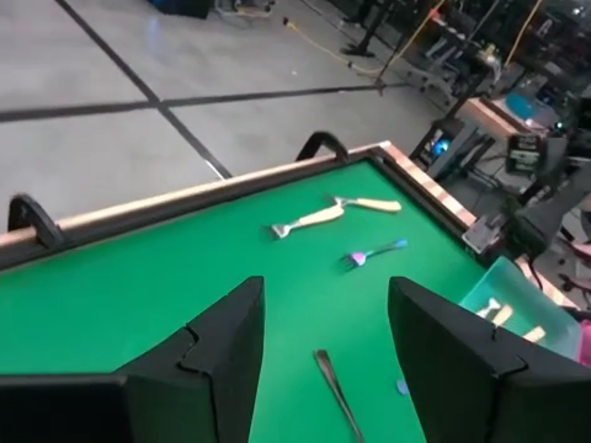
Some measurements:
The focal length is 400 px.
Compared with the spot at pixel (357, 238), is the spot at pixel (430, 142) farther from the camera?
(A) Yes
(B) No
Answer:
(A)
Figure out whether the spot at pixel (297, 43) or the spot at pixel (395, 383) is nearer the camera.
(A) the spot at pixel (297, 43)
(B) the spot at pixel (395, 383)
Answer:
(B)
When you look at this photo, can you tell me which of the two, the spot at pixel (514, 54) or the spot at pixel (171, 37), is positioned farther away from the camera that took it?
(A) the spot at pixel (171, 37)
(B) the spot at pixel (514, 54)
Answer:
(B)
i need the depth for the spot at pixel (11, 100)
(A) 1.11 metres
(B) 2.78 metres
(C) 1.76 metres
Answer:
(C)
